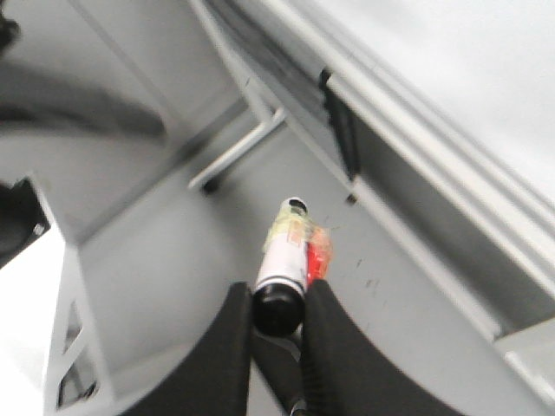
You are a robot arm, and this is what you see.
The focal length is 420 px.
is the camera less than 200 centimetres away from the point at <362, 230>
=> yes
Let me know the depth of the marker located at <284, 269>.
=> approx. 11.9 centimetres
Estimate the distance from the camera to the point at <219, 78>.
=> approx. 116.7 centimetres
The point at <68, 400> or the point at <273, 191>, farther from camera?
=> the point at <273, 191>
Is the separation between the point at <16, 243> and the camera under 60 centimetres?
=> yes
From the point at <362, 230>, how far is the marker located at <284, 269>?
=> approx. 105.3 centimetres
